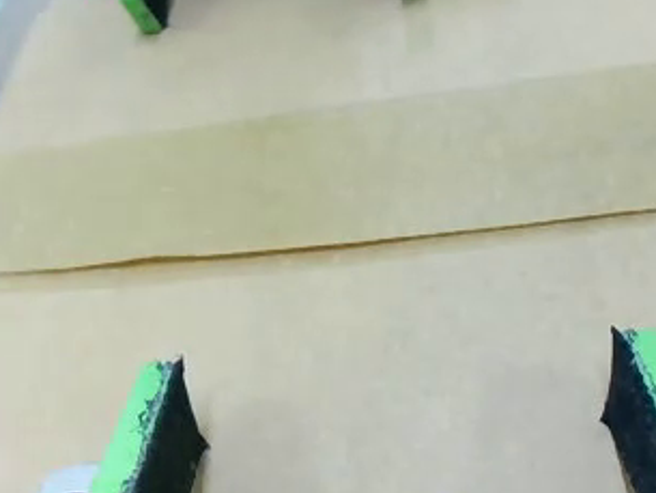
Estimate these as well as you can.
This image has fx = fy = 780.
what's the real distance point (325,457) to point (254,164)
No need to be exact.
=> My estimate is 0.09 m.
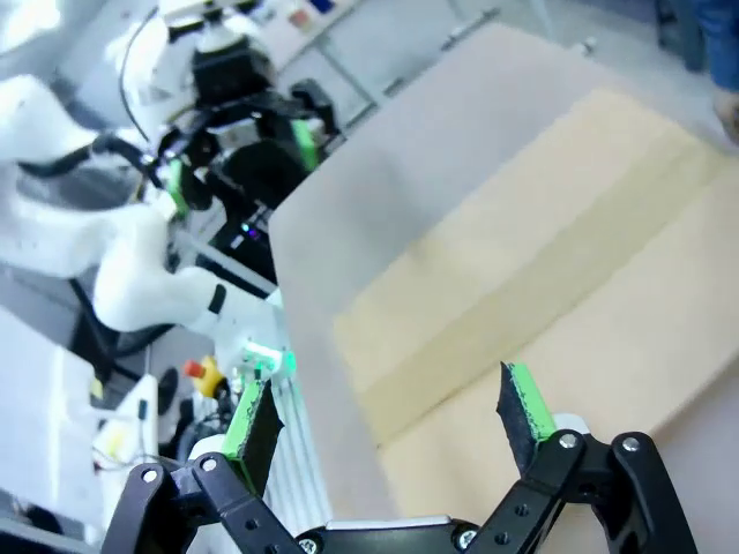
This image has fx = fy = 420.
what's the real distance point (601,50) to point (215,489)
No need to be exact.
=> My estimate is 2.14 m.
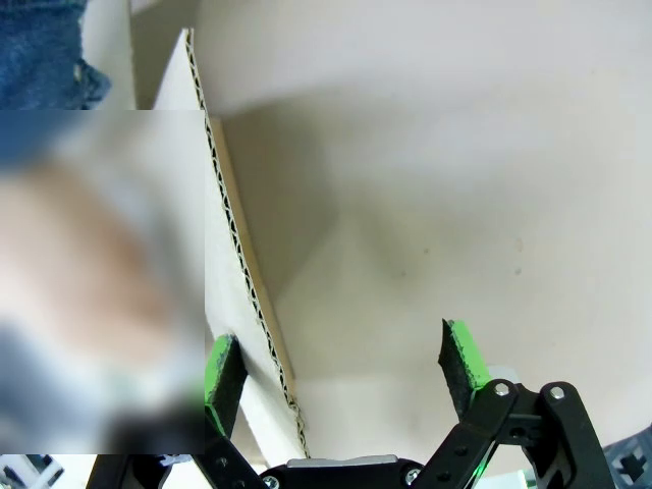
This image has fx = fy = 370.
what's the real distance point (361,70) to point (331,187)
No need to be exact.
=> My estimate is 0.09 m.
